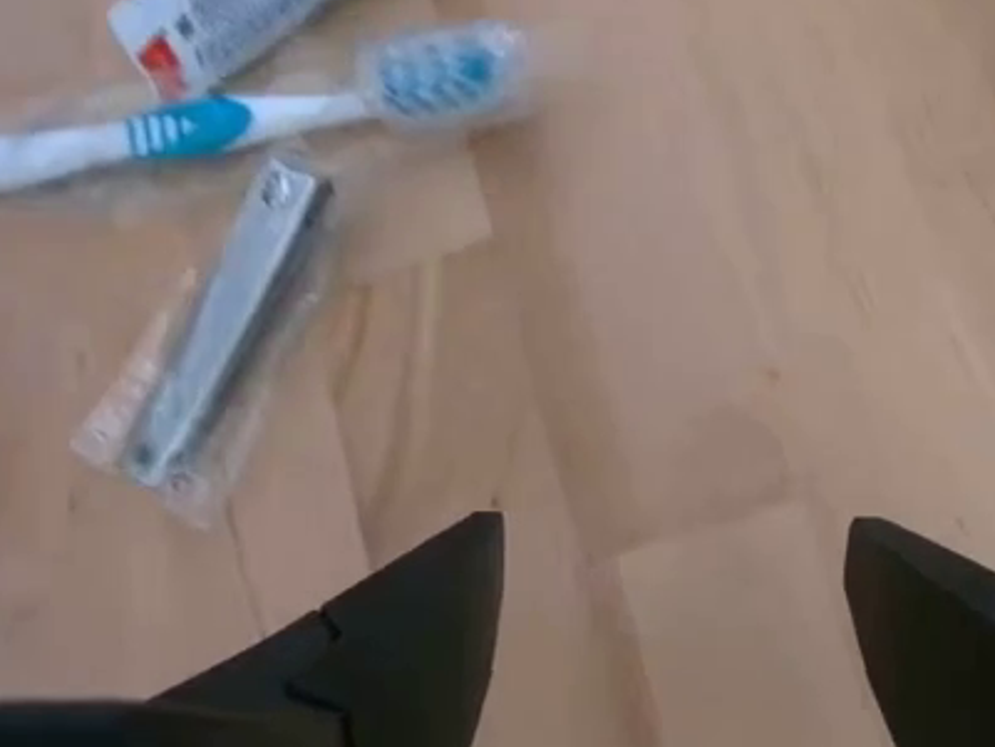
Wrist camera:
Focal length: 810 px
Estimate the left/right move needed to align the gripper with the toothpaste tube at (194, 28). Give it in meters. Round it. Roughly 0.12 meters to the left.
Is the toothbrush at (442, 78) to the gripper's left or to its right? I'm going with left.
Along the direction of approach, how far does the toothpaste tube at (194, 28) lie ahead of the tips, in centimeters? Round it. The toothpaste tube at (194, 28) is 13 centimeters ahead.
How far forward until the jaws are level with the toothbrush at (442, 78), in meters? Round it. The toothbrush at (442, 78) is 0.10 meters ahead.
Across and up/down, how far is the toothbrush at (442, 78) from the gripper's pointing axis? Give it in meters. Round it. The gripper should go 0.05 meters to the left and 0.06 meters up.
